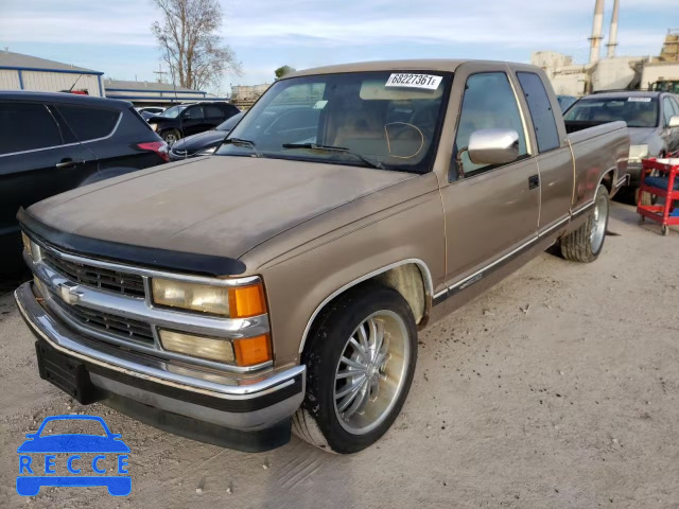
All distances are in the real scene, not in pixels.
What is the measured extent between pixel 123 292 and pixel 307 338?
768 mm

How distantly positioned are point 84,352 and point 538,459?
216cm

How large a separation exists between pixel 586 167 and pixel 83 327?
427 centimetres

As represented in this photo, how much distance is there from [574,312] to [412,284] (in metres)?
2.12

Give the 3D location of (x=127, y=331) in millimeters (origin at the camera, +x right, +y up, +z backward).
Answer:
(-869, -316, -2150)

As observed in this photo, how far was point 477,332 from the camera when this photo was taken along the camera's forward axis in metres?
3.98

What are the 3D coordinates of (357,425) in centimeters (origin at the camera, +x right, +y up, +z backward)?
(9, -86, -263)

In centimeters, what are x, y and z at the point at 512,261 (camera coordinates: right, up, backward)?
(123, -5, -371)

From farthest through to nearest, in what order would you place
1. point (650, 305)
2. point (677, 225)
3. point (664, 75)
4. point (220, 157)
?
point (664, 75), point (677, 225), point (650, 305), point (220, 157)

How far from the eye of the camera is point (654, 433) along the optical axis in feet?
8.96

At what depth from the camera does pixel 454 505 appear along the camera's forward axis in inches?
90.0

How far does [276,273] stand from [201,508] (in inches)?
45.4

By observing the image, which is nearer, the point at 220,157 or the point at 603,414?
the point at 603,414

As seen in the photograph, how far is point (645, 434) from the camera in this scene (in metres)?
2.72

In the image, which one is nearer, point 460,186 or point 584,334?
point 460,186

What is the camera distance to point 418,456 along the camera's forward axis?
260 centimetres

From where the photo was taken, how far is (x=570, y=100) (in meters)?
16.8

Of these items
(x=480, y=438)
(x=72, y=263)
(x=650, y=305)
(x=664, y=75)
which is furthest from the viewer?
(x=664, y=75)

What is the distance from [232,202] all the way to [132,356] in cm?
81

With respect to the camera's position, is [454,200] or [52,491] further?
[454,200]

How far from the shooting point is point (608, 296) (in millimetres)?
4637

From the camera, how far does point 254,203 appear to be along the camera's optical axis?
7.93 ft

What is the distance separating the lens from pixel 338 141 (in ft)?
10.5
